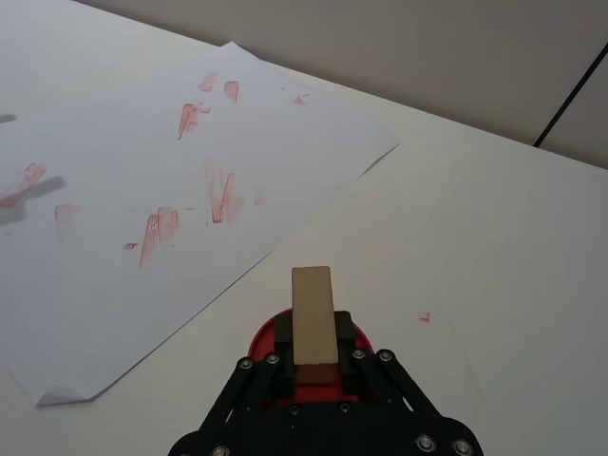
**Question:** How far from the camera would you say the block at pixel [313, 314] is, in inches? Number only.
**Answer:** 6.2

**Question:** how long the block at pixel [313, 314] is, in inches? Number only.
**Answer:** 1.9

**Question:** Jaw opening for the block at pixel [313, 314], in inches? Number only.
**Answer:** 0.7

